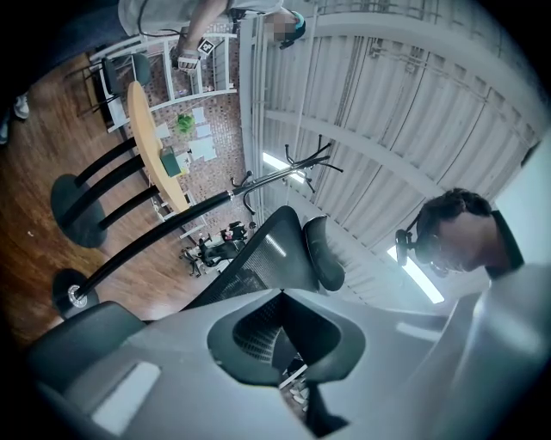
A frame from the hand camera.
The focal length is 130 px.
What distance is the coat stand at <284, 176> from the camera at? It's about 0.67 m away.
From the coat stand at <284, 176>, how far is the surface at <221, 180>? My estimate is 2.91 m.
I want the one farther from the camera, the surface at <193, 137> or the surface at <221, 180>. The more distant is the surface at <221, 180>.
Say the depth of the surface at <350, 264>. It's 2.83 m away.
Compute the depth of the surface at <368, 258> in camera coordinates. Estimated at 2.28 m.
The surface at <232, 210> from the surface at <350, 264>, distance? My estimate is 3.60 m.
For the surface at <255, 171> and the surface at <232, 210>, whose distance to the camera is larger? The more distant is the surface at <232, 210>.
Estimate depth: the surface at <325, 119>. Around 1.70 m.
